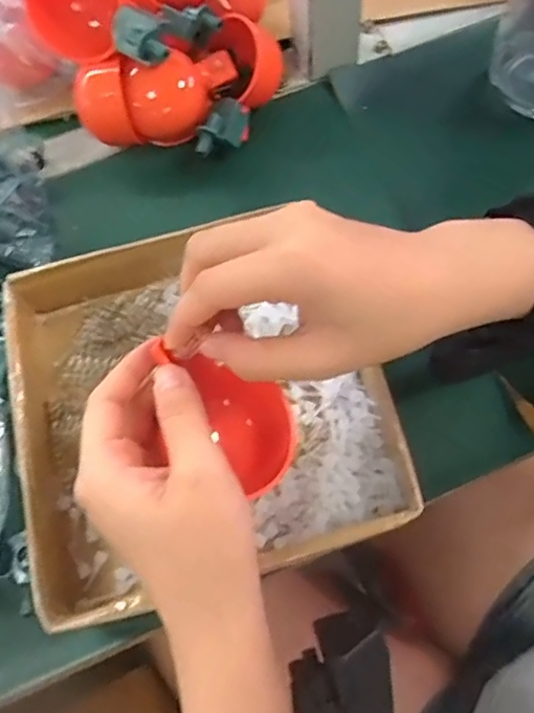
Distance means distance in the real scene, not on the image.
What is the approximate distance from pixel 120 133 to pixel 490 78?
0.27m

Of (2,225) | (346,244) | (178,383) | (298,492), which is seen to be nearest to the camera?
(346,244)

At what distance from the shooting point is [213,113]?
1.321 ft

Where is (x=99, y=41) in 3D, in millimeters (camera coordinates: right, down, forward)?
(-113, -214, 387)

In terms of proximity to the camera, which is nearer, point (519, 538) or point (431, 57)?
point (431, 57)

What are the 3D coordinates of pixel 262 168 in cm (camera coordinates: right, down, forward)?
(-0.3, -14.1, 43.3)

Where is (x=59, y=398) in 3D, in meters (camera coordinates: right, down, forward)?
(-0.122, 0.023, 0.356)

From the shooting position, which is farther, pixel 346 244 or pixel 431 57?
pixel 431 57

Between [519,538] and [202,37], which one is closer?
[202,37]

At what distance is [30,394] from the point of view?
0.34 m

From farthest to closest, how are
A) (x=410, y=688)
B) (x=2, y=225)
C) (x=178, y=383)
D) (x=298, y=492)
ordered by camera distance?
(x=410, y=688) > (x=2, y=225) > (x=298, y=492) > (x=178, y=383)

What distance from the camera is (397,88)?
42.4 centimetres

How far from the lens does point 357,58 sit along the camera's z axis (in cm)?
43.3

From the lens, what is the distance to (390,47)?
447 millimetres

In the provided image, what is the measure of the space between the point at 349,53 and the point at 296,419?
0.909 feet

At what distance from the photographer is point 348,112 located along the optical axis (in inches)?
16.85

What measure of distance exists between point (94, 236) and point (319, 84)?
201mm

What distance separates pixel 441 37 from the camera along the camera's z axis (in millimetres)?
430

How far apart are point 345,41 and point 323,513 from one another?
1.072 ft

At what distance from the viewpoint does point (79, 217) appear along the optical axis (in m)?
0.42

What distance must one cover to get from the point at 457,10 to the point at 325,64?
0.12 metres

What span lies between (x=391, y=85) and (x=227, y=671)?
15.23 inches

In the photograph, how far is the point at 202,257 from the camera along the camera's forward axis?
24.3 cm
